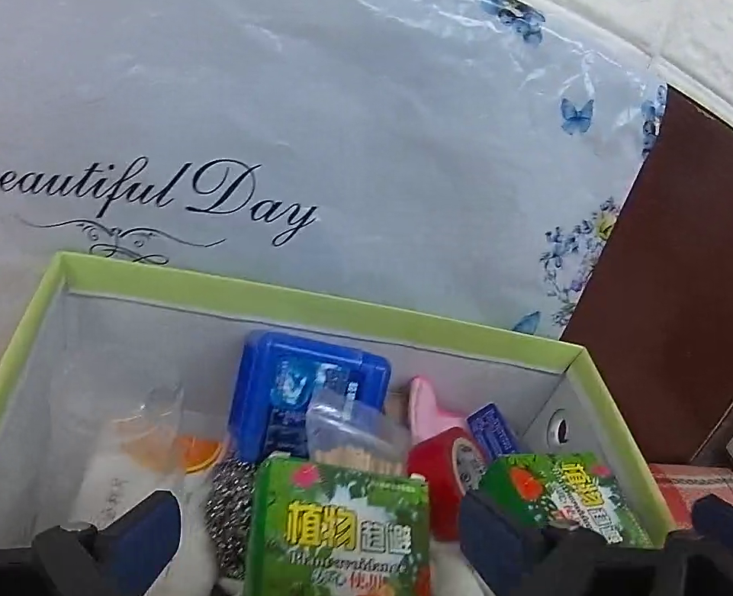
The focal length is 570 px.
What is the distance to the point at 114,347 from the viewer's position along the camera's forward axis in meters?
0.255

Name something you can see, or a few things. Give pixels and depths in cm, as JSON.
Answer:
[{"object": "light green storage box", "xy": [21, 349], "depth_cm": 18.2}, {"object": "blue case", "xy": [311, 387], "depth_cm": 22.2}]

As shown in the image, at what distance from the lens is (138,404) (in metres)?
0.267

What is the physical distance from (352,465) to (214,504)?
55mm

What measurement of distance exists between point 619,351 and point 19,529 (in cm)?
33.2

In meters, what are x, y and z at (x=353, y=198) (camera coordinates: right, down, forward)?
(-0.005, -0.043, 0.245)

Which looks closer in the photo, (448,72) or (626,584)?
(626,584)

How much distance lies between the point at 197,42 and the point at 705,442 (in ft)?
1.499

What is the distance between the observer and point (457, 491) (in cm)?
20.9

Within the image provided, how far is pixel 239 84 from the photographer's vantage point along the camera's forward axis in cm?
21.0

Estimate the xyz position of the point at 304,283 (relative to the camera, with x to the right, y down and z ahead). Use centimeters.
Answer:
(-2.9, -0.7, 26.3)

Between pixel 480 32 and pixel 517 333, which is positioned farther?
pixel 517 333

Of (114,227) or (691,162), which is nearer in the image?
(114,227)

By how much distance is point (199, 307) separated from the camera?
25.3 cm

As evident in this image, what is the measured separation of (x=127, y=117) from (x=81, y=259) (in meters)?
0.069

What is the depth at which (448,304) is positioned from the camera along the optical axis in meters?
0.285

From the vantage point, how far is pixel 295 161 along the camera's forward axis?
23.2cm

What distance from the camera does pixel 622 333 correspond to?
32.0 cm
